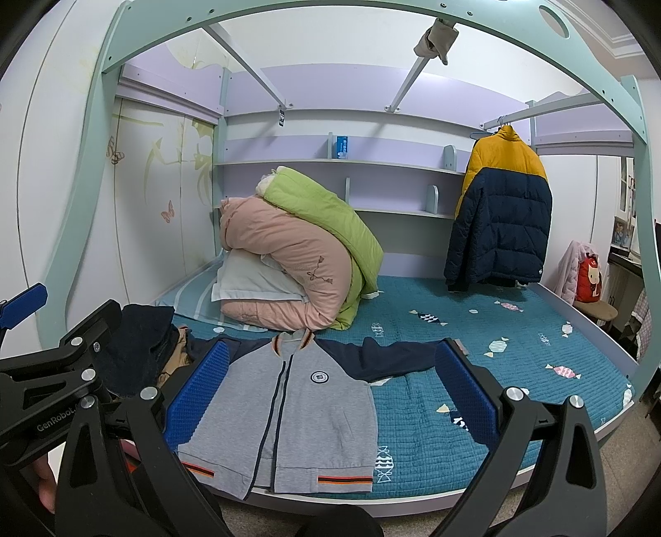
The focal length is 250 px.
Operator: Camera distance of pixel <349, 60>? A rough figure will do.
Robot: 103 cm
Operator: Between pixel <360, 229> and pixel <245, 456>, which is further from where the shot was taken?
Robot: Pixel <360, 229>
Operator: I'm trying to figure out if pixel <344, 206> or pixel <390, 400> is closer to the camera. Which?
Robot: Pixel <390, 400>
